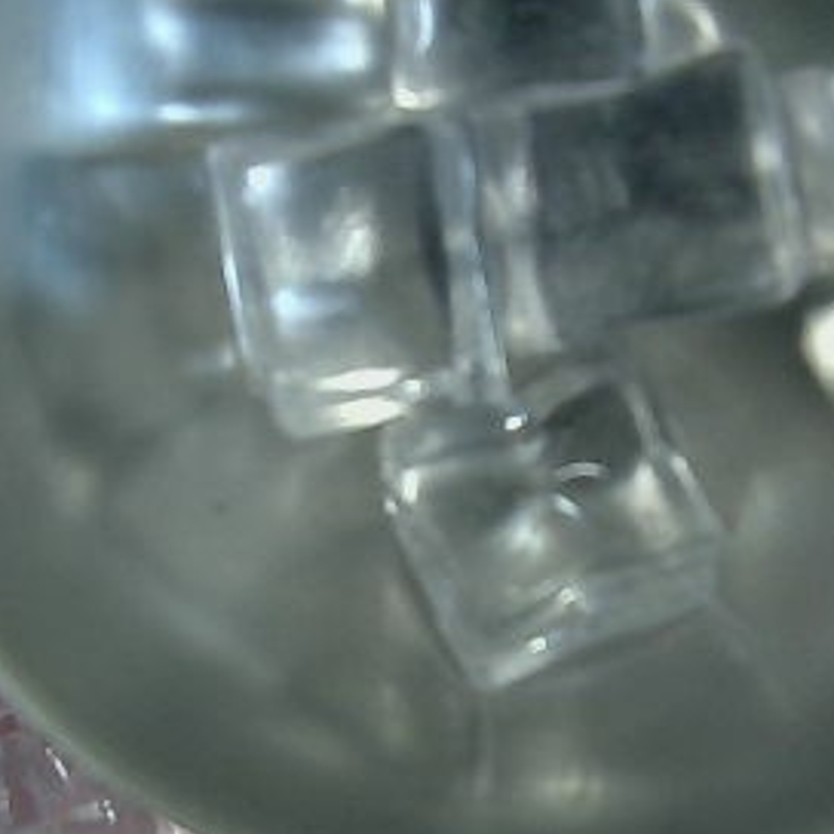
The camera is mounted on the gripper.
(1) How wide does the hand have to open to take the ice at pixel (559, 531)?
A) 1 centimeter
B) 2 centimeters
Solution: B
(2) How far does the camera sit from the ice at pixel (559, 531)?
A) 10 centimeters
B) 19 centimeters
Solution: A
